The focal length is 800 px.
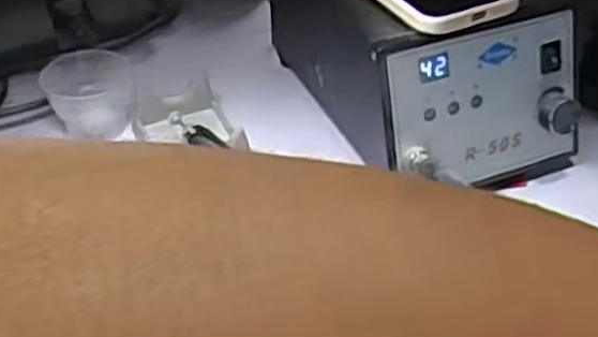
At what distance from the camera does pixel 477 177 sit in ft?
1.736

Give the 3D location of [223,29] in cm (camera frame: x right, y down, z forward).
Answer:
(-6.7, -12.4, 72.2)

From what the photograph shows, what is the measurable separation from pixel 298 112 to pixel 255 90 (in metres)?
0.049

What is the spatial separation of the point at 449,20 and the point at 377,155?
0.312ft

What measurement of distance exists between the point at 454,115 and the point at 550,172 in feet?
0.330

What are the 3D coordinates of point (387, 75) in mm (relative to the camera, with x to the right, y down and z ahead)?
(53, -56, 482)

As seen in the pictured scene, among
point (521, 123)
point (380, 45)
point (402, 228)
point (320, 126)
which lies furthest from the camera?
point (320, 126)

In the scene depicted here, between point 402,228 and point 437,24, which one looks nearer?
point 402,228

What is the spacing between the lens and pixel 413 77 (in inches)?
19.30

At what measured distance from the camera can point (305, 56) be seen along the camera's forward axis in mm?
613

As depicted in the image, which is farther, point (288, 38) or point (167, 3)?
point (167, 3)

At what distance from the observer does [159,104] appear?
58.7 centimetres

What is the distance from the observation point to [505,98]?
1.703ft

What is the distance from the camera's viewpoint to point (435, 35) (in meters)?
0.486

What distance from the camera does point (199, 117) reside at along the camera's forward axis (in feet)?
1.979

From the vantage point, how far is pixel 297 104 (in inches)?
24.51

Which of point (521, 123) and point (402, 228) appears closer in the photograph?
point (402, 228)

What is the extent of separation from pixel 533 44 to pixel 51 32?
0.398 meters

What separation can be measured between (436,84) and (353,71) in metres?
0.060

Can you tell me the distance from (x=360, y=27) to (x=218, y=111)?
0.147 metres

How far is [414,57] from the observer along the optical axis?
0.488m

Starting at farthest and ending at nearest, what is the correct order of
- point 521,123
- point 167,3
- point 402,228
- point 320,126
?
point 167,3 > point 320,126 > point 521,123 > point 402,228

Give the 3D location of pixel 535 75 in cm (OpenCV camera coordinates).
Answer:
(15.5, -6.1, 52.4)
